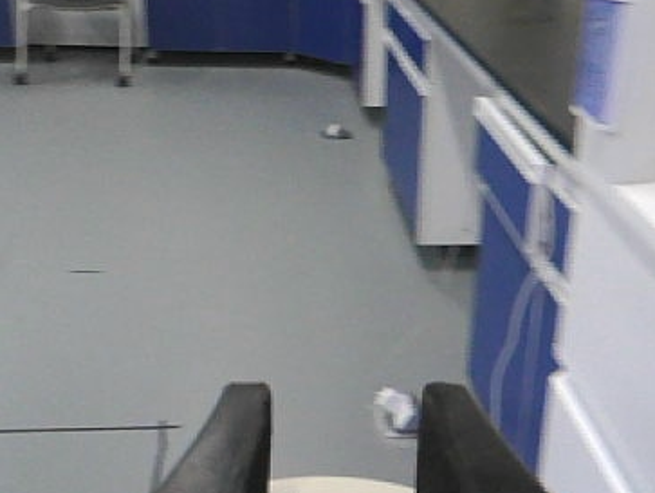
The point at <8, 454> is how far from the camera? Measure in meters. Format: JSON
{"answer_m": 1.74}
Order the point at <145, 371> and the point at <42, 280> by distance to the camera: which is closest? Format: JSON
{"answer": "point at <145, 371>"}
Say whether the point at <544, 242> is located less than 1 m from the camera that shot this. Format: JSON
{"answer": false}
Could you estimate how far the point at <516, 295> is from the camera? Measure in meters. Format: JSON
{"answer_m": 1.48}
